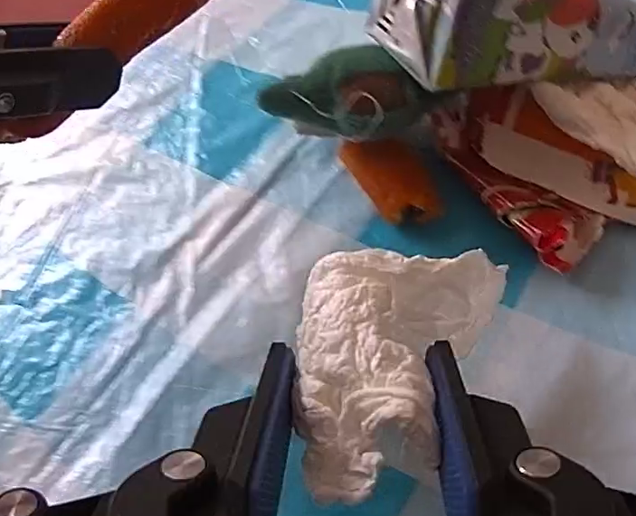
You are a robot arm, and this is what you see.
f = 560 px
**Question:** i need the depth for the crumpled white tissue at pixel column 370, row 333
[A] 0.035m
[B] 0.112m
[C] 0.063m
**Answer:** [B] 0.112m

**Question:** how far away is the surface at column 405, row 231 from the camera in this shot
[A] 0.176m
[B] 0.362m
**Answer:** [A] 0.176m

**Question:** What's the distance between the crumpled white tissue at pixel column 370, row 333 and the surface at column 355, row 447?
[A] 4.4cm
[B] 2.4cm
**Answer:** [B] 2.4cm

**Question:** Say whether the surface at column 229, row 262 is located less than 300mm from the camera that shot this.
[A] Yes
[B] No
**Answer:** [A] Yes

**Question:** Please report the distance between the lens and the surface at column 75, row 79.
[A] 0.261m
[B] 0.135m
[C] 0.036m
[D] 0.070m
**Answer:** [B] 0.135m

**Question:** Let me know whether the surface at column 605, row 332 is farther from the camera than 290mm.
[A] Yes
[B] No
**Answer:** [B] No

